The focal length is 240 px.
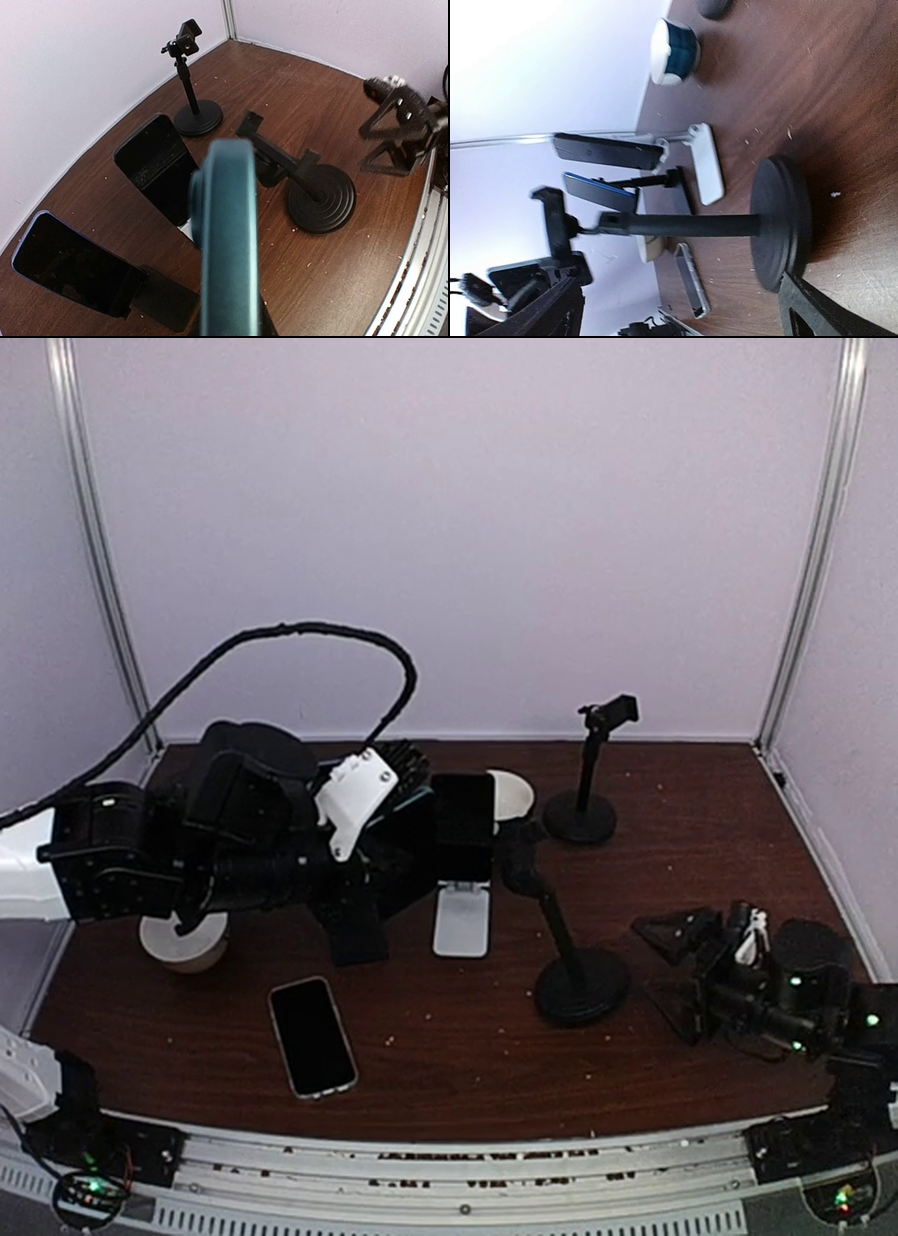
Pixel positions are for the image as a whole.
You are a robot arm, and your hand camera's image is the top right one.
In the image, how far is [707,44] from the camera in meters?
0.29

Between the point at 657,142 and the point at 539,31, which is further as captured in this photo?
the point at 539,31

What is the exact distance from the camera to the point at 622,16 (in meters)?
0.52

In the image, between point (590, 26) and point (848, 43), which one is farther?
point (590, 26)

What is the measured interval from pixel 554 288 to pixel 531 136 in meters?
1.00

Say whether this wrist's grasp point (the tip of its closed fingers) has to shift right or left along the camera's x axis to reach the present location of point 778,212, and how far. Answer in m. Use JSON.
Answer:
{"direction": "right", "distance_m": 0.068}

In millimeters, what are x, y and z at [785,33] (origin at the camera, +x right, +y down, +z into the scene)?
(92, -113, 166)

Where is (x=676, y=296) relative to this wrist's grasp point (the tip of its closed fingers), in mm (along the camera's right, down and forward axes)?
(-4, 236, 384)

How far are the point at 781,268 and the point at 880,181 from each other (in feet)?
0.28

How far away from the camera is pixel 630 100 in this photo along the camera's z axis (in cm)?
84.9

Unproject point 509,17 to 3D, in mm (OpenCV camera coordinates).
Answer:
(-432, -382, 416)

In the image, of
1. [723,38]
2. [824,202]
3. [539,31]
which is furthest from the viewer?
[539,31]

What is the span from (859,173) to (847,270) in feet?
0.23

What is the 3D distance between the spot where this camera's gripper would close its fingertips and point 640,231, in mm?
87

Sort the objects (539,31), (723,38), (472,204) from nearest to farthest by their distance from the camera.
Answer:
(723,38) < (539,31) < (472,204)

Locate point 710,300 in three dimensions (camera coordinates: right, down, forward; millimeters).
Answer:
(50, 207, 324)

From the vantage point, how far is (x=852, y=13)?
104 millimetres

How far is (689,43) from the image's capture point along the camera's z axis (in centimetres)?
32.4

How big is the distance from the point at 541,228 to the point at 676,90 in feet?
2.34

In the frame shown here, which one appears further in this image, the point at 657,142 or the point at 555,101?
the point at 555,101

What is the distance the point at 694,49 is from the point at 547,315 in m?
0.36

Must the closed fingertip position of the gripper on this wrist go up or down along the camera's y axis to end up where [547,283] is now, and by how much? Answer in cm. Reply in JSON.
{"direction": "down", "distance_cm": 9.6}

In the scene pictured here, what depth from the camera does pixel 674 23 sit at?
0.33 m

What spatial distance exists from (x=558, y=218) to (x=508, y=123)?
2.628 feet

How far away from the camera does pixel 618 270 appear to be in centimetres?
77.2

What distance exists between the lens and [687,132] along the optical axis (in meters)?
0.34

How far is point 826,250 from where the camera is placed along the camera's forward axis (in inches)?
5.70
